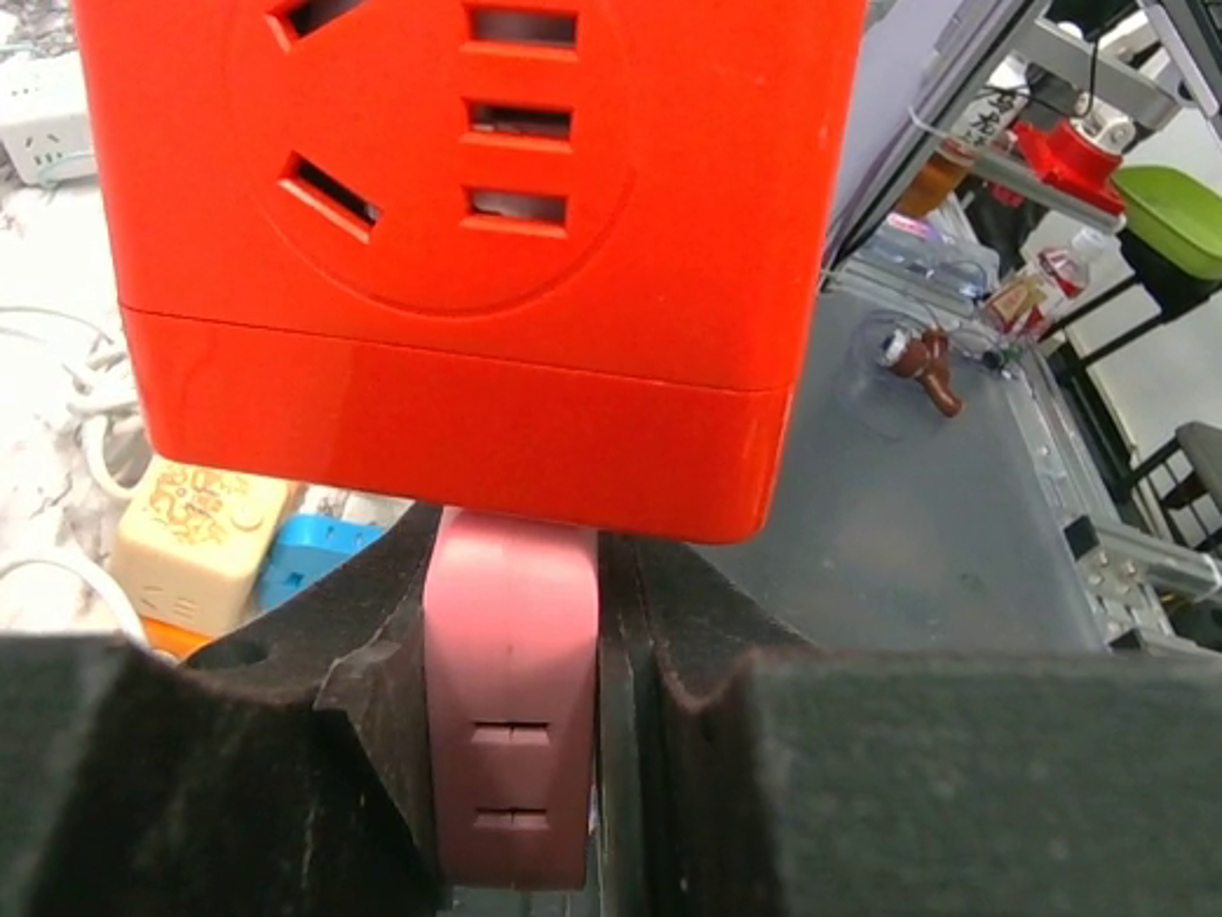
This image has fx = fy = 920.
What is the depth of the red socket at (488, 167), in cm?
7.3
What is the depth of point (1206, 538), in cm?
216.8
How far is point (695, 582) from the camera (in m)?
0.094
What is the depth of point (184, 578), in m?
0.370
